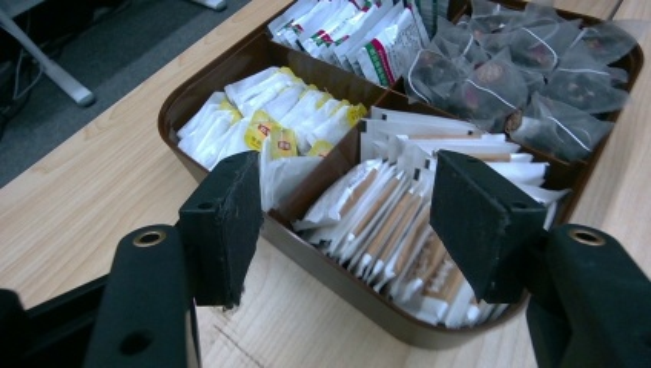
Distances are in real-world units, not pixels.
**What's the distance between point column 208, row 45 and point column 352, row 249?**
32.2cm

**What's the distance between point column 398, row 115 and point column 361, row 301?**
11.7cm

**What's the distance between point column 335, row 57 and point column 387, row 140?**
7.7cm

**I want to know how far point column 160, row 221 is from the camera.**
25.9cm

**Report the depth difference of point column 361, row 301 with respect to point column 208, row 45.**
-20.3cm

